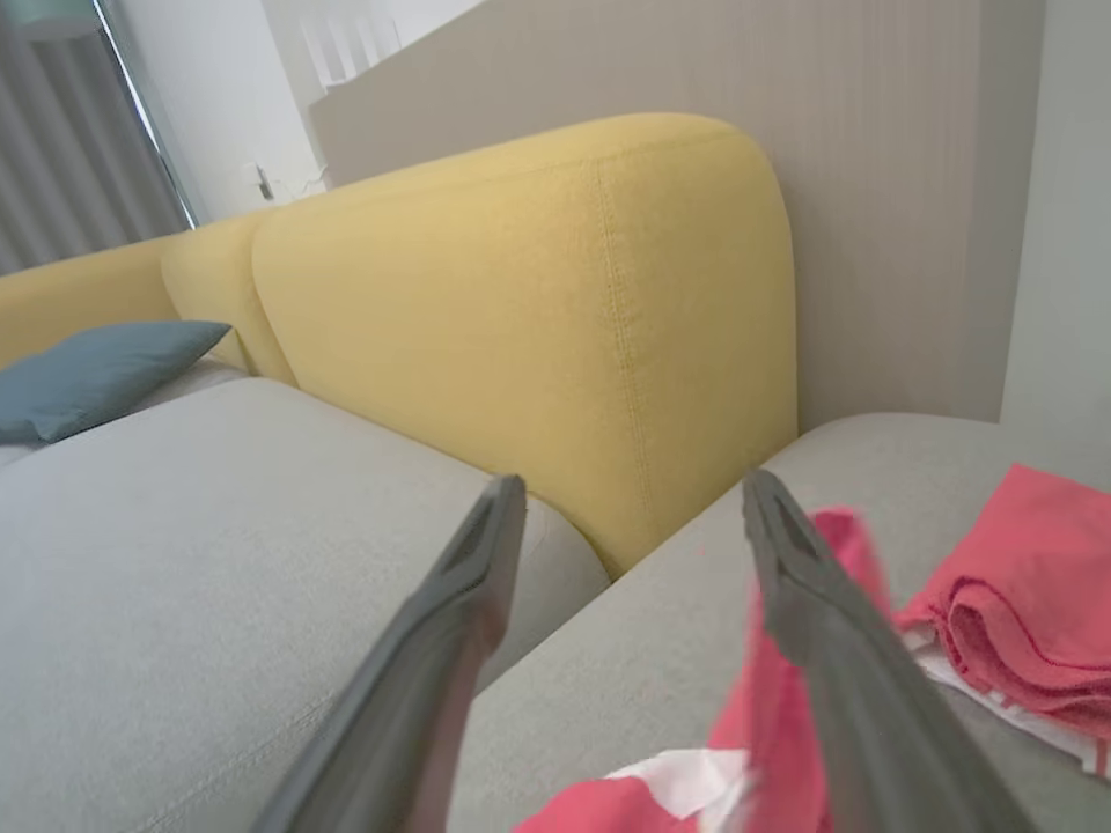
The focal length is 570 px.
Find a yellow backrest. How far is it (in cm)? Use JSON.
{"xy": [538, 312], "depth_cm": 52.6}
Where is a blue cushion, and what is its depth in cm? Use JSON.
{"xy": [74, 375], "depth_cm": 113.1}
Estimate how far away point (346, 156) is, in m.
1.352
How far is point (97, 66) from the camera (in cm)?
238.7
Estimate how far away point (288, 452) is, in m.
0.770
